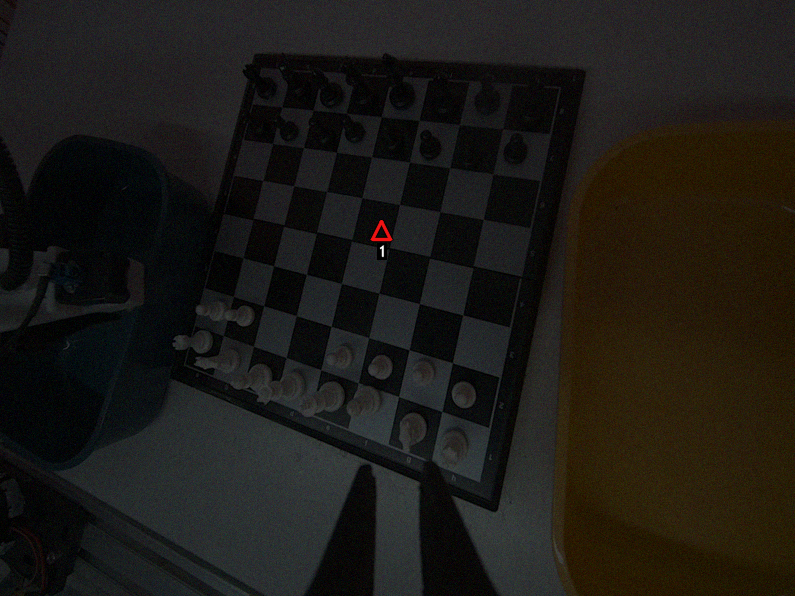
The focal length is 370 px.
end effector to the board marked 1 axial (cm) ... 20.4
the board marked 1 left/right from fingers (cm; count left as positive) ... 0.5
